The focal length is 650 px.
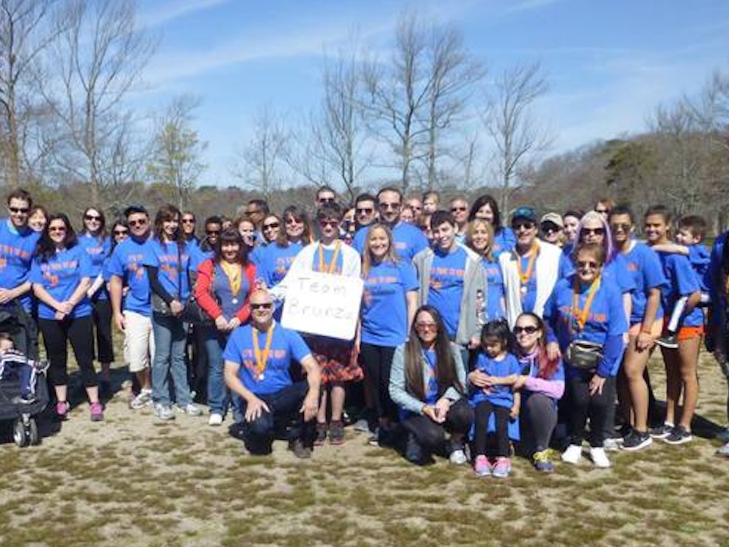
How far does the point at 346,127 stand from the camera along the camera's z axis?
29573mm

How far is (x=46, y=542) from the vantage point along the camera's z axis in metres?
4.00

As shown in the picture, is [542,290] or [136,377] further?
[136,377]

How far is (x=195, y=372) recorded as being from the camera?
7.13 metres

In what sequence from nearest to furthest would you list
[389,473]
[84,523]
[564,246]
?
1. [84,523]
2. [389,473]
3. [564,246]

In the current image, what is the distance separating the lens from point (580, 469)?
531 centimetres

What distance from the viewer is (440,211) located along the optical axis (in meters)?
5.95

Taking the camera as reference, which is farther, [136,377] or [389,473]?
[136,377]

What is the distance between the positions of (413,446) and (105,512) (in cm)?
247

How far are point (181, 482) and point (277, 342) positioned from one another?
1388 millimetres

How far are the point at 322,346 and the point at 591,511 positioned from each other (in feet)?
8.48

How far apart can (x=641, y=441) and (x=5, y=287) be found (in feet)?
20.2

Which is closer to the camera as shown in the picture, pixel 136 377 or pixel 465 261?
pixel 465 261

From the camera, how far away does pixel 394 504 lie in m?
4.62

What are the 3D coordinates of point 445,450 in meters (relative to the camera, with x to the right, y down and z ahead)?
(0.70, 1.55, 5.70)

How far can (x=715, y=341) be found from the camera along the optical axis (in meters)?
5.81

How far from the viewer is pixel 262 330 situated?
18.5ft

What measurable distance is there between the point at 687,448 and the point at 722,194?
47.8 m

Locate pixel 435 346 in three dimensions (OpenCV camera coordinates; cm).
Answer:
(59, 61, 544)

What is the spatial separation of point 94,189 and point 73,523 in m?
26.5

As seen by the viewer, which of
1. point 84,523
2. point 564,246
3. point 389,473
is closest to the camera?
point 84,523

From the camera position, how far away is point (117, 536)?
13.5 feet

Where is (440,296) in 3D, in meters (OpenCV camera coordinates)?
(0.66, 0.20, 5.67)
